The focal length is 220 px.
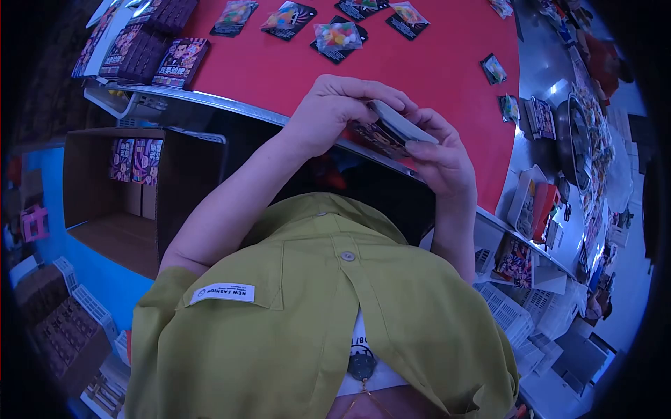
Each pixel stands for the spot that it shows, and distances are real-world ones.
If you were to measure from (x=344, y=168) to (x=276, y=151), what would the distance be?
0.673 meters

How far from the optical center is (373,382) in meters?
0.119

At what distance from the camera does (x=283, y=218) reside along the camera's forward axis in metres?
0.291

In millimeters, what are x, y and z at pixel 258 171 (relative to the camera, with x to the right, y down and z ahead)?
(-75, -39, 211)

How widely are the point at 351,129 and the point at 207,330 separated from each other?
29.6 centimetres

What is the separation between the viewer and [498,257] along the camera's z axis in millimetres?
806

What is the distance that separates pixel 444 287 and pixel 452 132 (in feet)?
0.572

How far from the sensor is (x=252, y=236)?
28.1 centimetres

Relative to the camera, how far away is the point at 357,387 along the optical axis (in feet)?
0.378

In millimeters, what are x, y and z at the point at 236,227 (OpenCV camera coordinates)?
(-106, 20, 224)

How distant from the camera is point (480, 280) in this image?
727 millimetres

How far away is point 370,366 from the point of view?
0.129m

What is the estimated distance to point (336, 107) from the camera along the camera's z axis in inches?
6.94

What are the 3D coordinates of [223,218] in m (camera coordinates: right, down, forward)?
(-0.116, 0.010, 0.211)

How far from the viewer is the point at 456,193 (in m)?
0.236
